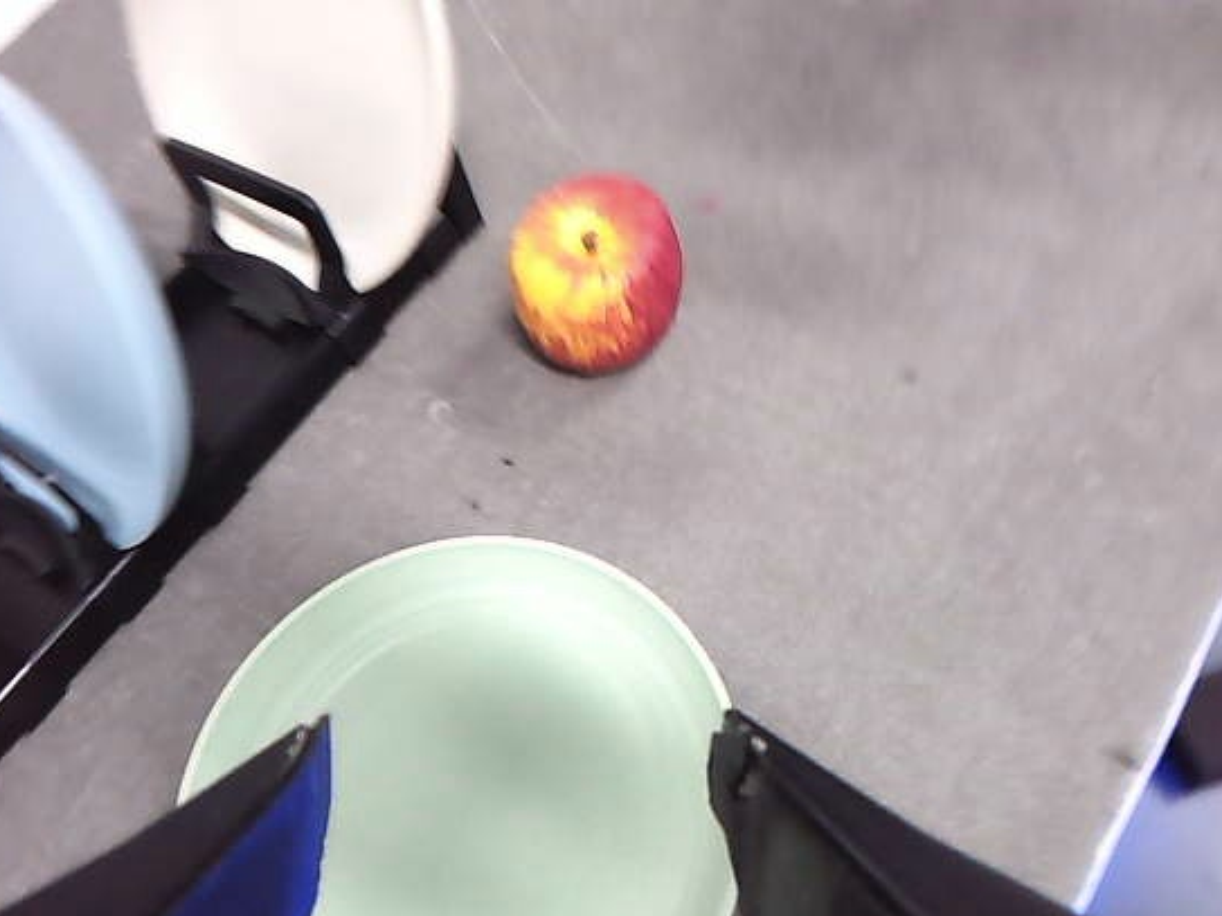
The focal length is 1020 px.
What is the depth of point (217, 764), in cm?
37.2
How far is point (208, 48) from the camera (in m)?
0.475
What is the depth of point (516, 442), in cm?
43.7
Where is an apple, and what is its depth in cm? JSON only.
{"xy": [595, 257], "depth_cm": 39.2}
